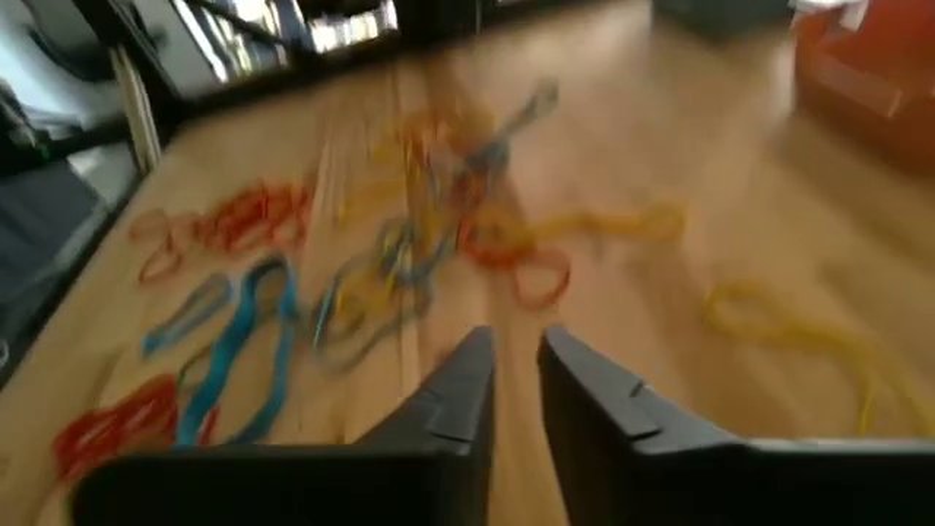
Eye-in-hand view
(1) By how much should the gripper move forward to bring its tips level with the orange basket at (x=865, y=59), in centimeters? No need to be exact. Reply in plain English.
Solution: For the fingertips to be even with the orange basket at (x=865, y=59), the arm must advance 30 centimeters.
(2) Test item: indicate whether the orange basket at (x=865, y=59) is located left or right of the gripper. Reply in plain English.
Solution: For alignment with the orange basket at (x=865, y=59), the direction of travel is right.
